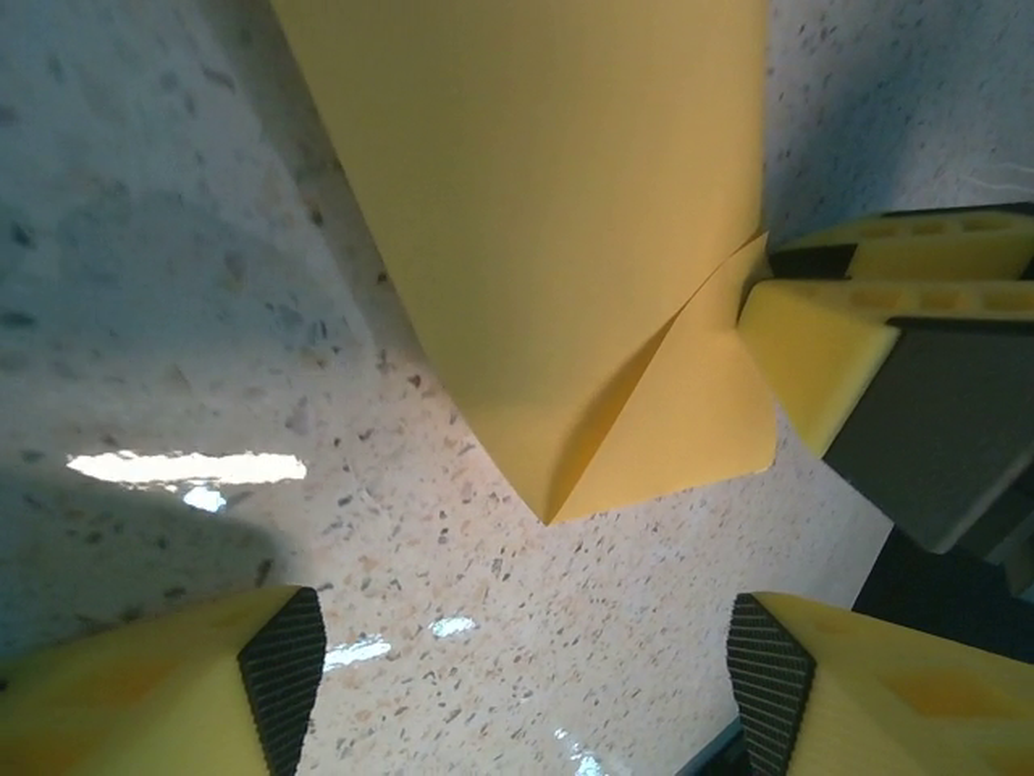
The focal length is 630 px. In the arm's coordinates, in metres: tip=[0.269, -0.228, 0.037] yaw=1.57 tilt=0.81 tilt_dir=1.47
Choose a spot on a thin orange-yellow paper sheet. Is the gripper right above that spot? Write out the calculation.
Thin orange-yellow paper sheet: pixel (551, 157)
Where the gripper would land: (410, 525)
Offset right in the picture ≈ 0.030 m
Offset up in the picture ≈ 0.058 m
Picture right, in the arm's axes = (cos(yaw), sin(yaw)) = (cos(1.57), sin(1.57)) = (0.001, 1.000)
Picture up, in the arm's axes = (-sin(yaw), cos(yaw)) = (-1.000, 0.001)
Move = offset right × picture right + offset up × picture up = 0.030 × (0.001, 1.000) + 0.058 × (-1.000, 0.001) = (-0.058, 0.030) m
New position = tip + move = (0.269, -0.228) + (-0.058, 0.030) = (0.211, -0.198) m
Distance to move = √((-0.058)² + 0.030²) = 0.065 m
Lined up (within 0.02 m)? 0.065 ≥ 0.02, so no
